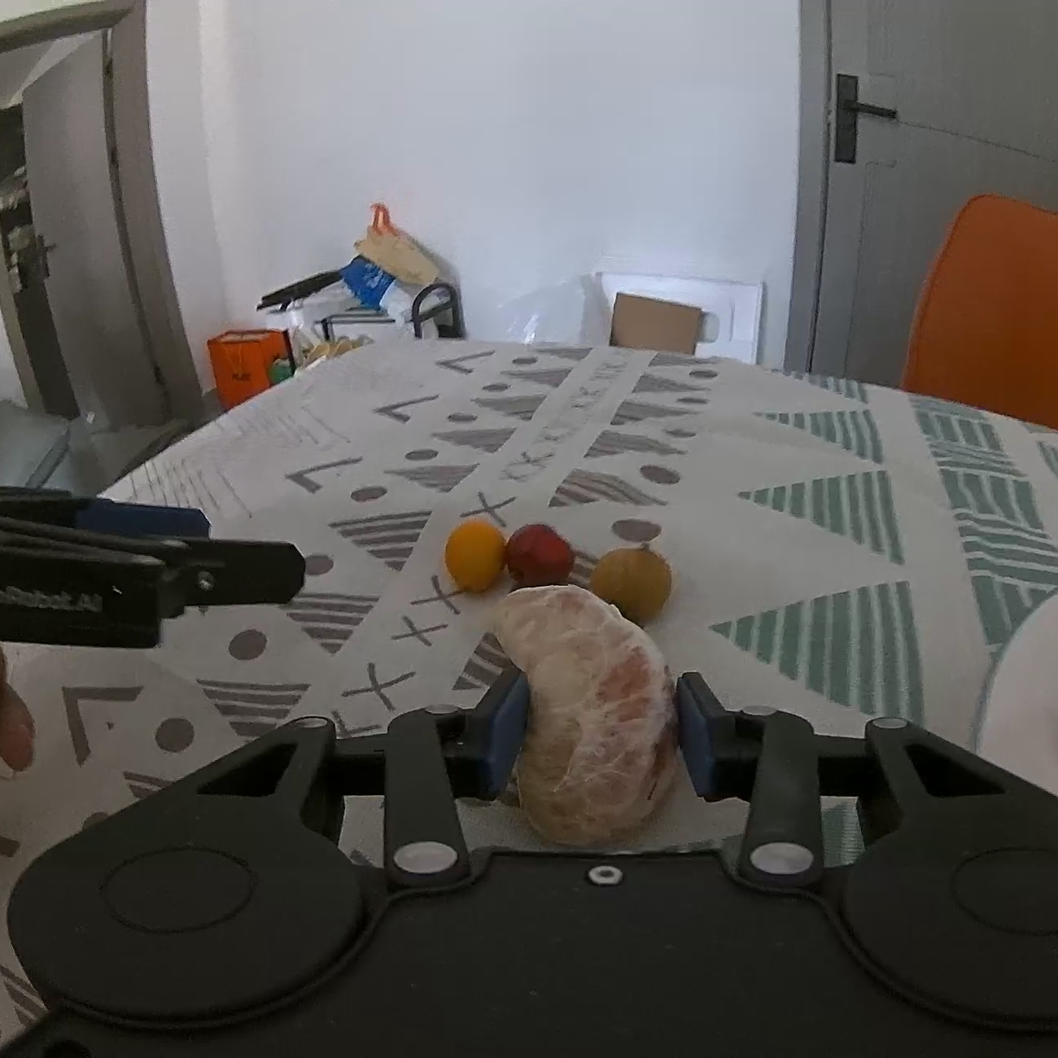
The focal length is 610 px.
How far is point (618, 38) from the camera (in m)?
1.17
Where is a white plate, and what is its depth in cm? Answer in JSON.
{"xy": [1028, 732], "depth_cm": 12.5}
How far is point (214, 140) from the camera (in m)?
1.66
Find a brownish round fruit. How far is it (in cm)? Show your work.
Position in the image: (630, 578)
Endpoints: (603, 557), (665, 603)
Span in pixels = sqrt((665 - 603)^2 + (603 - 557)^2) = 77 px
Real span ≈ 2.6 cm
Depth = focal length * real span / span in pixels = 610 * 2.6 / 77 = 20.6 cm
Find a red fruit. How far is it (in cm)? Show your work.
Position in the image: (539, 560)
Endpoints: (505, 558), (572, 551)
Span in pixels = sqrt((572 - 505)^2 + (558 - 551)^2) = 67 px
Real span ≈ 2.4 cm
Depth = focal length * real span / span in pixels = 610 * 2.4 / 67 = 21.9 cm
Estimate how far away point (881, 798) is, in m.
0.07
